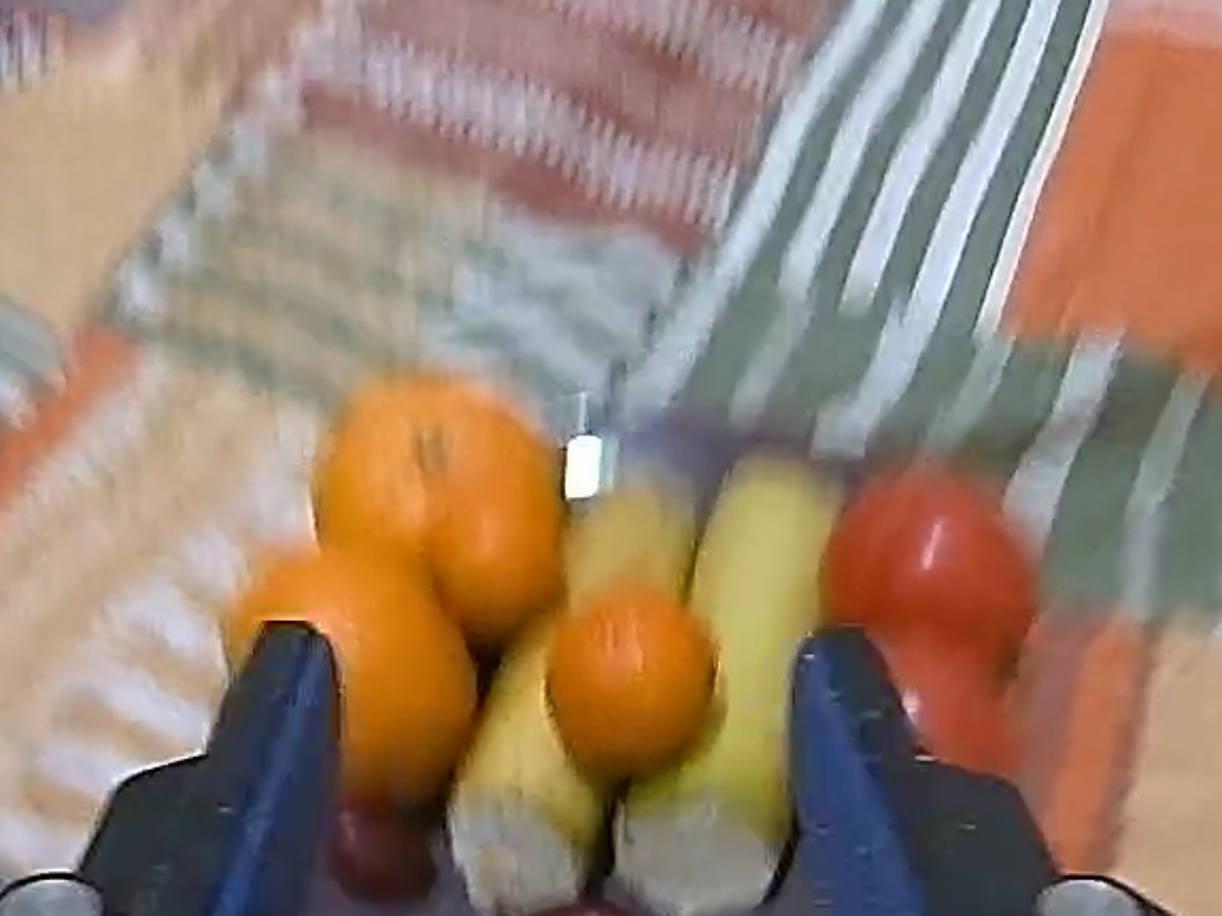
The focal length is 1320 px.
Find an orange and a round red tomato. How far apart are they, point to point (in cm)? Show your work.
Orange: at (634, 668), depth ≈ 25.3 cm
Round red tomato: at (929, 553), depth ≈ 27.6 cm
Difference in the image plane ≈ 6.9 cm
Depth difference = 27.6 − 25.3 = 2.3 cm
Straight-line distance = √(difference in the image plane² + depth difference²) = √(6.9² + 2.3²) = 7.3 cm
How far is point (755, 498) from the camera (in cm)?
32.1
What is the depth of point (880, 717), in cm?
10.1
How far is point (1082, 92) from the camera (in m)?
0.47
